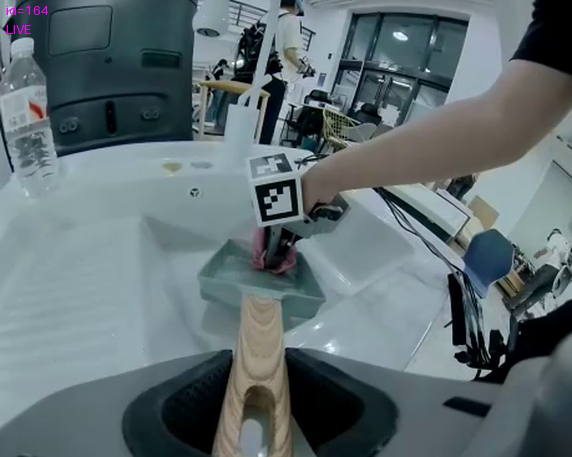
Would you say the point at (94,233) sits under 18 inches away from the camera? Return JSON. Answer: {"estimate": true}
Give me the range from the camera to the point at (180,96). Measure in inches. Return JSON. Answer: {"estimate_in": 19.2}
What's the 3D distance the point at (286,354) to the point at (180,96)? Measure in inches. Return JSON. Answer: {"estimate_in": 28.1}
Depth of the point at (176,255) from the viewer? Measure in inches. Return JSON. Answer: {"estimate_in": 12.3}
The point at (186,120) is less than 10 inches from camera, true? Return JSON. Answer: {"estimate": false}
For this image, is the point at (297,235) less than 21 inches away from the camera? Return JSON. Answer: {"estimate": true}
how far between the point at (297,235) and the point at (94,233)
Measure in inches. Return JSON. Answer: {"estimate_in": 12.4}
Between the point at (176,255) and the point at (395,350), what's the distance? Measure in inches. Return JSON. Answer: {"estimate_in": 14.1}
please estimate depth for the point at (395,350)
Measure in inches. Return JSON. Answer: {"estimate_in": 5.3}
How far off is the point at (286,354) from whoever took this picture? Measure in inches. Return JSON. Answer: {"estimate_in": 3.5}
